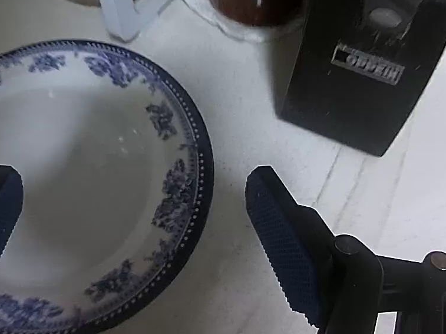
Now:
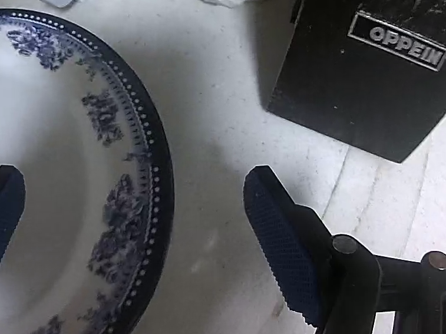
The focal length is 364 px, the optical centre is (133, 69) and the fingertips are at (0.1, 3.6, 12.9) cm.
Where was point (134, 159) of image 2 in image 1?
[186, 148]
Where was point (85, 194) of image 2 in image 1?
[149, 173]
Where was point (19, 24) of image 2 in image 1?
[93, 52]
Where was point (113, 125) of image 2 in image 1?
[169, 125]
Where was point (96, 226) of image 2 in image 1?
[158, 195]
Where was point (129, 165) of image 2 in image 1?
[182, 152]
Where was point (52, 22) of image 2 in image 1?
[120, 51]
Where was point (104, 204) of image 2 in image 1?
[164, 179]
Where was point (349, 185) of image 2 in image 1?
[339, 174]
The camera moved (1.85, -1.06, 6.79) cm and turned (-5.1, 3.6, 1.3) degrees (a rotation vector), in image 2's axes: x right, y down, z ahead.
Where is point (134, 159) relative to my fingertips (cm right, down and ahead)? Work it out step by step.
Match in image 1: (186, 148)
Lens distortion: small
Without the rotation = (186, 148) rotated by (5.1, -3.6, -1.3) degrees = (164, 113)
Parallax in y = 113 - 159 = -46 px
Pixels from centre = 113 - 69 = 44 px
Depth = (focal length * move down - pixels from centre * move ahead) / parallax = (364 * (-1.06) - 44 * 6.79) / (-46) = (-385.84 - 298.76) / (-46) = -684.6 / (-46) = 14.9 cm
Right of the camera = (x - centre x) * depth / focal length = (134 - 133) * 14.9 / 364 = 0.0 cm
Down from the camera = (y - centre y) * depth / focal length = (159 - 69) * 14.9 / 364 = 3.7 cm
Offset = (right, down, depth) - fingertips = (0.0, 3.7, 14.9) - (0.1, 3.6, 12.9) = (-0.1, 0.1, 2.0) cm
Between the fingers? no
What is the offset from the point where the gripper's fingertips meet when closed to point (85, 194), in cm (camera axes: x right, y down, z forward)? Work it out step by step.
Match in image 1: (149, 173)
Lens distortion: small
Without the rotation = (149, 173) rotated by (5.1, -3.6, -1.3) degrees = (128, 139)
Parallax in y = 139 - 194 = -55 px
Pixels from centre = 139 - 69 = 70 px
Depth = (focal length * move down - pixels from centre * move ahead) / parallax = (364 * (-1.06) - 70 * 6.79) / (-55) = (-385.84 - 475.3) / (-55) = -861.14 / (-55) = 15.7 cm
Right of the camera ≈ -2.2 cm
Down from the camera ≈ 5.6 cm
Offset = (right, down, depth) - fingertips = (-2.2, 5.6, 15.7) - (0.1, 3.6, 12.9) = (-2.3, 2.0, 2.8) cm
Between the fingers? no
